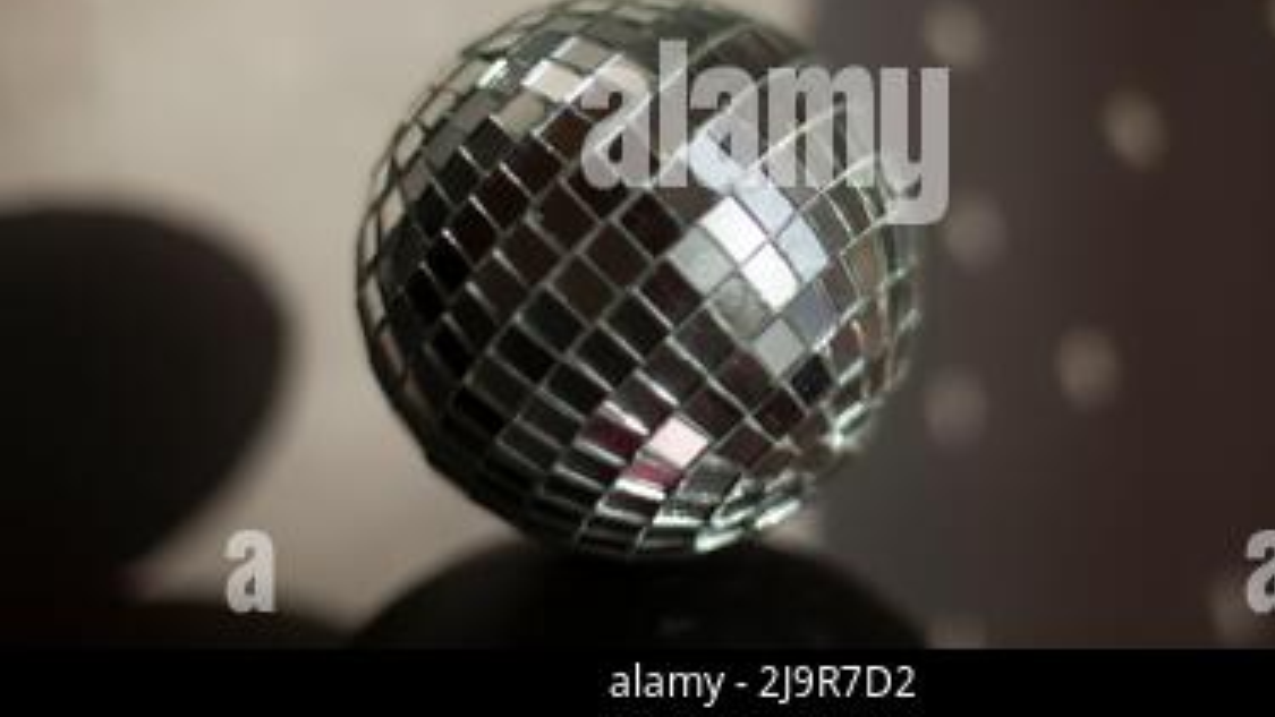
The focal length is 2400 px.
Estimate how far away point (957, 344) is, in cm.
44.3
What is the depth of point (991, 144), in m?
0.44
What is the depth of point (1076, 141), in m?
0.44
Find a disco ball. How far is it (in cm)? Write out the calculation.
Pixel: (630, 287)
Opposite edges: (426, 90), (827, 470)
Span in pixels = √((827 − 426)² + (470 − 90)²) = 552 px
True span ≈ 7.8 cm
Distance = focal length × true span / span in pixels = 2400 × 7.8 / 552 = 33.9 cm
